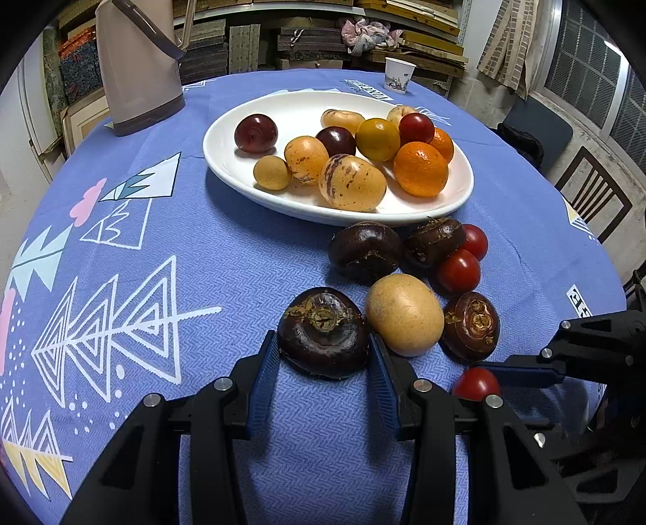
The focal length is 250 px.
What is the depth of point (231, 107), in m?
0.32
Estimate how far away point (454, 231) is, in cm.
13.7
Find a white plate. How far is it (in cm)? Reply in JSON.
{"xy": [294, 112], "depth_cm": 26.2}
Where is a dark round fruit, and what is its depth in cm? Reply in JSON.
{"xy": [324, 330], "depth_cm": 11.2}
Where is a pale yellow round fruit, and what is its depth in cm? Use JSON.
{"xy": [404, 312], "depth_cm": 10.8}
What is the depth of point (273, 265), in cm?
15.4
